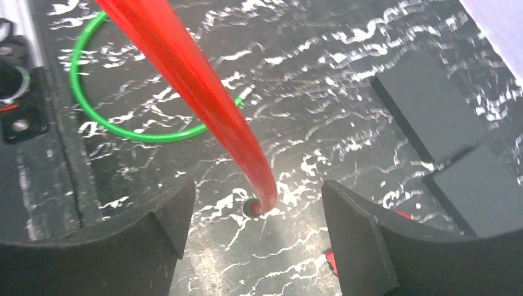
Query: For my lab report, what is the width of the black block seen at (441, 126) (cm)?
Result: approx. 10.7 cm
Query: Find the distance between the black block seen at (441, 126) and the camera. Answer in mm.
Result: approx. 399 mm
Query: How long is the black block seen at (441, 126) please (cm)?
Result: approx. 16.9 cm
